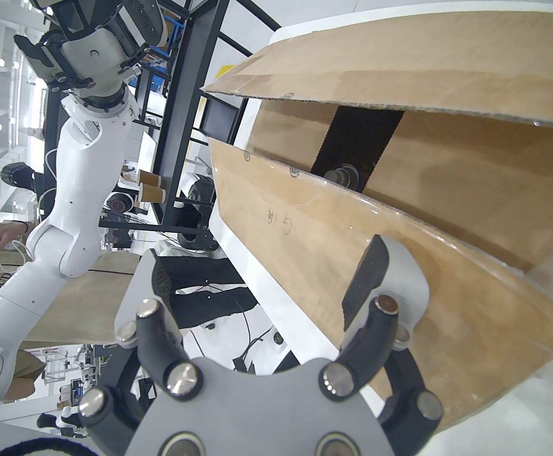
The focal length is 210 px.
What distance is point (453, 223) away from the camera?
10.9cm

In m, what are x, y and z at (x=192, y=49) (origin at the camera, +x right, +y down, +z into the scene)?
(-0.275, -0.653, 0.707)

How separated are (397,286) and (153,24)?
0.30 metres

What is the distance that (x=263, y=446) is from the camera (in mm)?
45

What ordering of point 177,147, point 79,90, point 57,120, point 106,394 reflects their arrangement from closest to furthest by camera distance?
point 106,394 → point 79,90 → point 57,120 → point 177,147

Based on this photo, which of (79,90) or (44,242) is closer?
(79,90)

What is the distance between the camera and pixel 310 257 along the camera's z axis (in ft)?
0.56

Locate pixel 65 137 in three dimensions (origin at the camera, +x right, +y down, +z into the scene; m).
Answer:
(-0.327, -0.151, 0.314)

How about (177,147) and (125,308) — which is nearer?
(125,308)

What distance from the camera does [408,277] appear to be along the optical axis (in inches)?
3.08

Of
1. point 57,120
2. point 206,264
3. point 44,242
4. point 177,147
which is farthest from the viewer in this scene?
point 206,264

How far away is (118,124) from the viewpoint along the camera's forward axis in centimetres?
32.0

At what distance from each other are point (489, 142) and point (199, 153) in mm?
2571

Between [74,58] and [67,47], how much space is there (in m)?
0.01

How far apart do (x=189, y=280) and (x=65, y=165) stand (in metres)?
0.74

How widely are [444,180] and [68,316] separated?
0.98 m

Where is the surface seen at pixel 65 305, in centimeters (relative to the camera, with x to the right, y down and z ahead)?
(-66.3, 24.2, 65.5)

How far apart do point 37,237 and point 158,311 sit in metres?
0.48

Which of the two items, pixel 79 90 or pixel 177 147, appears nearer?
pixel 79 90

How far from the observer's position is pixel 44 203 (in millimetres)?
615

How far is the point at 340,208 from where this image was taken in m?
0.14

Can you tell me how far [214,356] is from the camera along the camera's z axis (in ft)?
6.50

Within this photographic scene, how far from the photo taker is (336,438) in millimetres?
46
